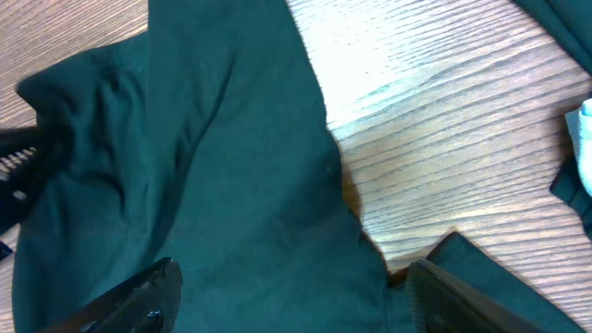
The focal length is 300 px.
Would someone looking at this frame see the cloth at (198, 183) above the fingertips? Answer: Yes.
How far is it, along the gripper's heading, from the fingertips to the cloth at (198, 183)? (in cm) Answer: Something like 18.2 centimetres.
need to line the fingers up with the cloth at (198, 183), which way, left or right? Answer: My answer: left.
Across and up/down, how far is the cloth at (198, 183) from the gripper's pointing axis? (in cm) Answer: Move the gripper 9.2 centimetres left and 6.5 centimetres down.
